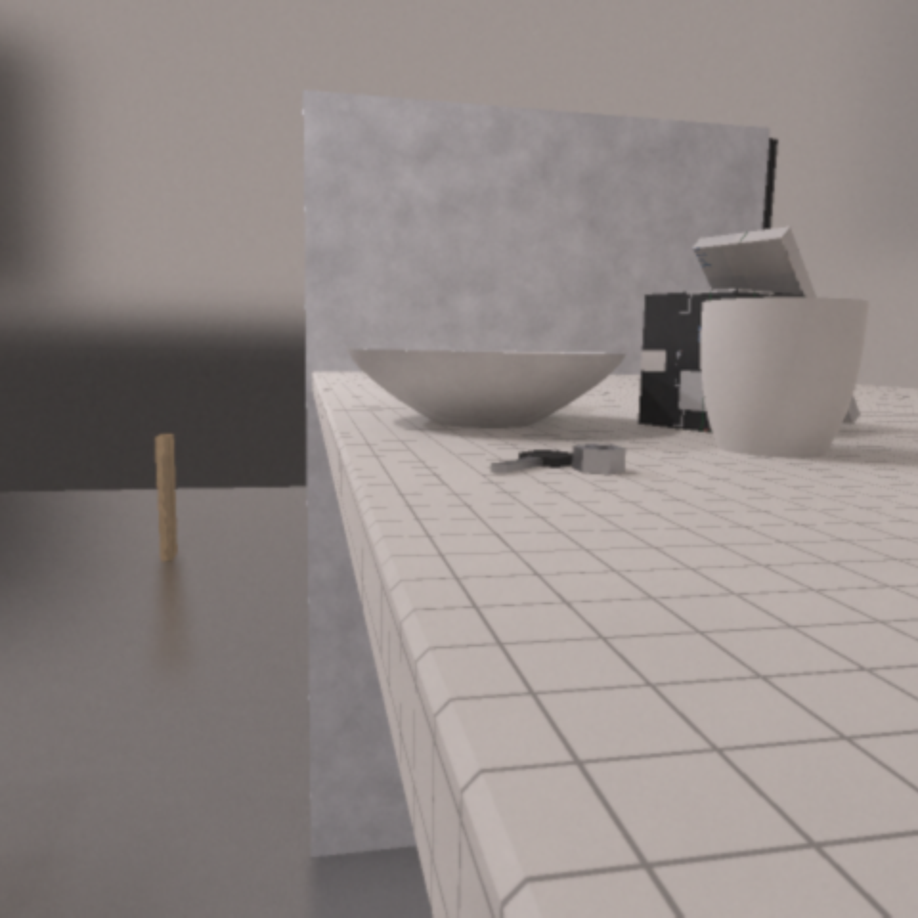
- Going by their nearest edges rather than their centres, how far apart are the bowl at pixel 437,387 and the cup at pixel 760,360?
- 4.8 cm
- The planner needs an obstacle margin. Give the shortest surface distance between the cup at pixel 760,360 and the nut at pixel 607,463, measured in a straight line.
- 7.3 cm
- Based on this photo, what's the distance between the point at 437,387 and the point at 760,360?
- 14.7 cm
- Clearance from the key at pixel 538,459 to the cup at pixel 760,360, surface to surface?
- 7.7 cm
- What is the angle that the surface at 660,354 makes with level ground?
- 90°
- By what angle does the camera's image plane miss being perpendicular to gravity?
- 82°
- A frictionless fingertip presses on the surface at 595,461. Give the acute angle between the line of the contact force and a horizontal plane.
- 0°
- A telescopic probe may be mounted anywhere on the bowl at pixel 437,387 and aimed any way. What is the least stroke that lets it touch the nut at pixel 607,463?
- 8.6 cm
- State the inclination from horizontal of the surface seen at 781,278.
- 49°
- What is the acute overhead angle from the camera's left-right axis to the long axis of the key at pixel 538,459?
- 51°
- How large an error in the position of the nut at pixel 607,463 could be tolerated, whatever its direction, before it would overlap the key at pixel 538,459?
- 0.4 cm
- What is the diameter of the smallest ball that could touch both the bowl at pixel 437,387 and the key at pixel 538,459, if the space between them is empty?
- 7.0 cm
